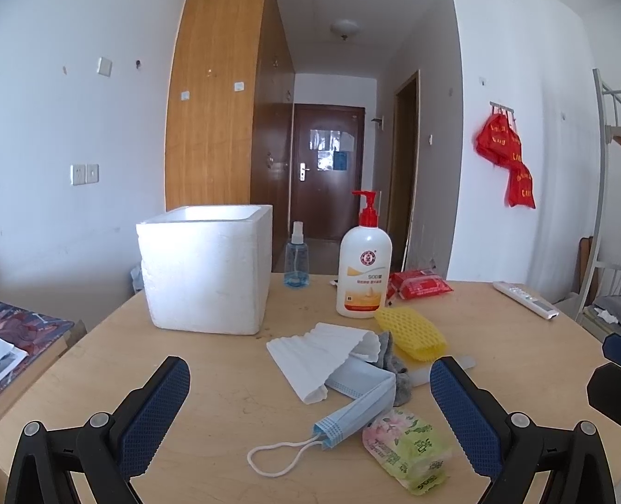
Query: What's the z-distance of the remote control at (525, 300) from the camera? Roughly is fine.
Result: Approximately 486 mm.
Query: Can you see whether the small blue spray bottle at (296, 260) or the spot at (356, 388) is farther from the camera?
Result: The small blue spray bottle at (296, 260), it's more distant.
Query: Need depth of the pump lotion bottle at (363, 262) from the camera. Roughly is fine.
Result: Somewhere near 416 mm.
Query: Depth estimate for the round wooden table at (215, 398), please. Roughly is fine.
Result: I'd say 258 mm.
Query: Using depth, how far is the small blue spray bottle at (296, 260) from the remote control at (525, 300)? Roughly is fine.
Result: The distance is about 504 mm.
Query: Say how much deeper the spot at (340, 112) sits than the spot at (454, 411). Roughly is fine.
Result: Roughly 3748 mm farther from the camera.
